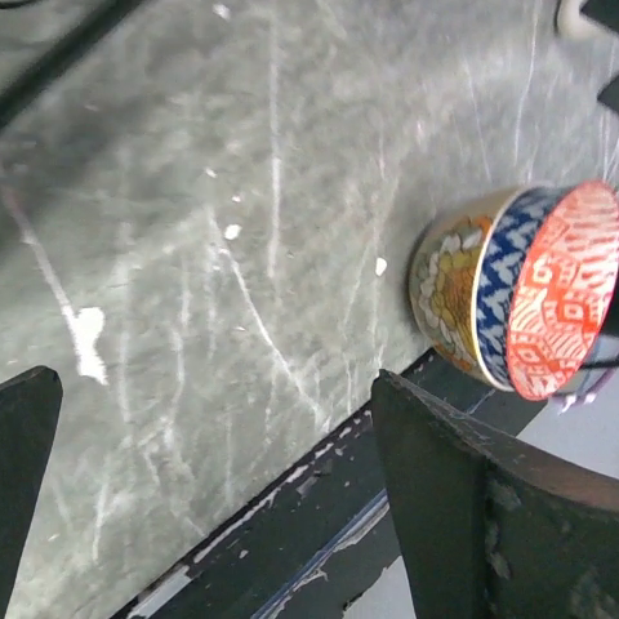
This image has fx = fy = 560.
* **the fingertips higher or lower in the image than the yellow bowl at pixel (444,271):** lower
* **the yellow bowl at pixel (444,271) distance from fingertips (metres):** 0.187
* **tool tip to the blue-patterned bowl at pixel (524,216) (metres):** 0.198
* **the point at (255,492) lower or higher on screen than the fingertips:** lower
